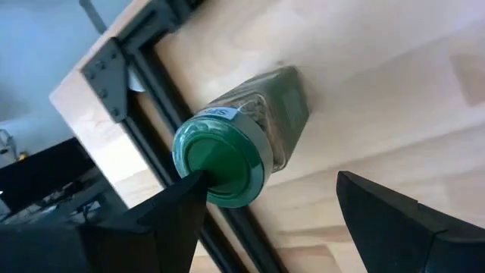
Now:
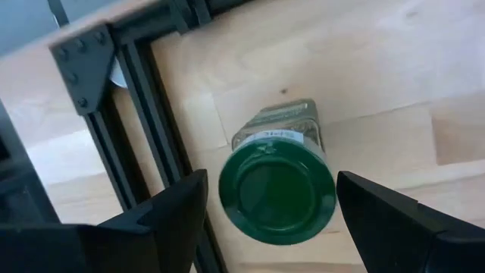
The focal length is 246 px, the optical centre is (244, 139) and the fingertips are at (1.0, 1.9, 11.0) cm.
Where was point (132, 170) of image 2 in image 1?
[168, 162]
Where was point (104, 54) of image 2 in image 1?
[119, 66]
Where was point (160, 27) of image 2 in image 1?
[153, 31]
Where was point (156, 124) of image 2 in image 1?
[173, 118]
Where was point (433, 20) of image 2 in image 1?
out of view
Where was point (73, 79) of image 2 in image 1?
[103, 93]
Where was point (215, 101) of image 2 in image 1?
[220, 86]
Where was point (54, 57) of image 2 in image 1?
[85, 78]
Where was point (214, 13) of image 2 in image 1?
[194, 4]
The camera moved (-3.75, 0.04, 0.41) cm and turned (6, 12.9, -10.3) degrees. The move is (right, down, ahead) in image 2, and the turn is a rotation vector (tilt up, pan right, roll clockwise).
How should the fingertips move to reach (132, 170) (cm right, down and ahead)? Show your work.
Match in image 1: (168, 162)
Lens distortion: small
Without the rotation = (168, 162) rotated by (-6, -12.9, 10.3) degrees = (94, 171)
Parallax in x = 94 - 132 = -38 px
Pixels from centre = 94 - 244 = -150 px
Depth = (focal length * move right - pixels from centre * move ahead) / parallax = (246 * (-3.75) - (-150) * 0.41) / (-38) = (-922.5 - (-61.5)) / (-38) = -861 / (-38) = 22.7 cm
Right of the camera = (x - centre x) * depth / focal length = (132 - 244) * 22.7 / 246 = -10.3 cm
Down from the camera = (y - centre y) * depth / focal length = (170 - 139) * 22.7 / 246 = 2.9 cm
Offset = (right, down, depth) - fingertips = (-10.3, 2.9, 22.7) - (1.0, 1.9, 11.0) = (-11.3, 1.0, 11.7) cm
Between the fingers? no
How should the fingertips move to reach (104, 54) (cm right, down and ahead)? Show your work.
Match in image 1: (119, 66)
Lens distortion: small
Without the rotation = (119, 66) rotated by (-6, -12.9, 10.3) degrees = (61, 56)
Parallax in x = 61 - 104 = -43 px
Pixels from centre = 61 - 244 = -183 px
Depth = (focal length * move right - pixels from centre * move ahead) / parallax = (246 * (-3.75) - (-183) * 0.41) / (-43) = (-922.5 - (-75.03)) / (-43) = -847.47 / (-43) = 19.7 cm
Right of the camera = (x - centre x) * depth / focal length = (104 - 244) * 19.7 / 246 = -11.2 cm
Down from the camera = (y - centre y) * depth / focal length = (54 - 139) * 19.7 / 246 = -6.8 cm
Offset = (right, down, depth) - fingertips = (-11.2, -6.8, 19.7) - (1.0, 1.9, 11.0) = (-12.2, -8.7, 8.7) cm
Between the fingers? no
